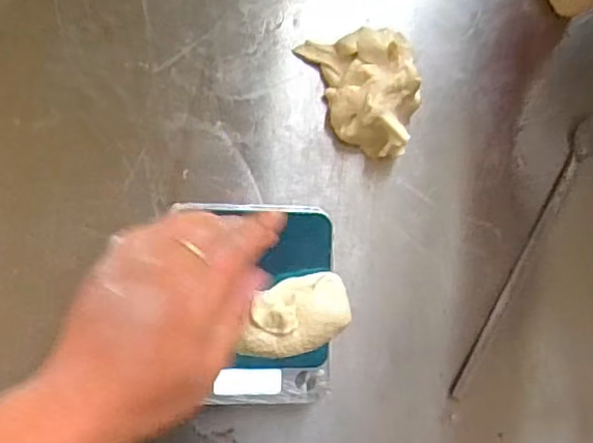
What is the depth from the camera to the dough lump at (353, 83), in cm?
40.5
